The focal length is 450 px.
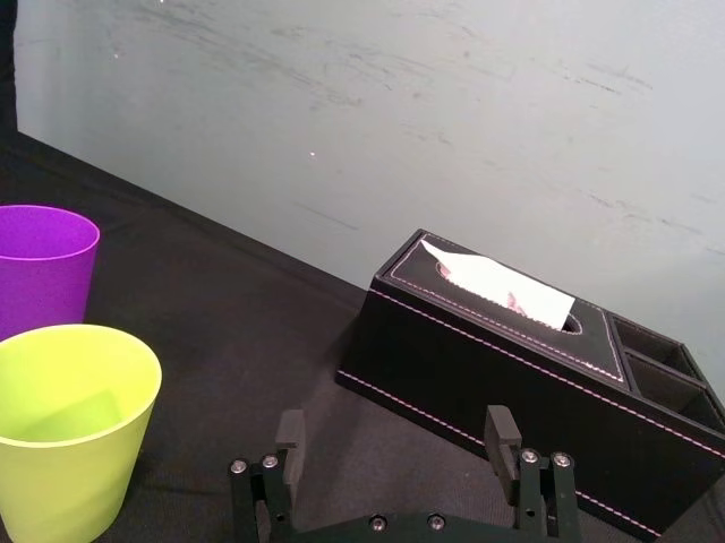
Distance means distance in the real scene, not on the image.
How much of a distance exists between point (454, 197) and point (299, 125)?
0.27m

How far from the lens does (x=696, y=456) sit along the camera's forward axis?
0.27 meters

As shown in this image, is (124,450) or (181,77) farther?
(181,77)

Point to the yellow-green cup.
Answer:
[68,429]

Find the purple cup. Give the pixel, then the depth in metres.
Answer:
[40,272], 0.225 metres

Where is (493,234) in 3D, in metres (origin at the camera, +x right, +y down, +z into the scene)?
(0.187, -0.065, 0.659)

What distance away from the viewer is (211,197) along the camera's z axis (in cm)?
80.6

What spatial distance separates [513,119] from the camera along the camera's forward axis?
59.7 cm

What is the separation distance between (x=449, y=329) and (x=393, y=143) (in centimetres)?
44.1

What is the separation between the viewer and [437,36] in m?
0.59

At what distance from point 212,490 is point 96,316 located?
0.16m

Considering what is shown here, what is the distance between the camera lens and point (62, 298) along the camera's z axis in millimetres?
244

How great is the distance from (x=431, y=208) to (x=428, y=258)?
0.35 meters

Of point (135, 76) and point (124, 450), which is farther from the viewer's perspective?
point (135, 76)

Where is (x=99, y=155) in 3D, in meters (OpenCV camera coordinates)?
(-0.520, -0.240, 0.859)

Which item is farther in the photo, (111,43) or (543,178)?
(111,43)

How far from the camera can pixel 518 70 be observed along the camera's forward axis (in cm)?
57.6

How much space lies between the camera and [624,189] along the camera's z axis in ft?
1.91

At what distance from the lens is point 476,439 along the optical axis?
314 mm
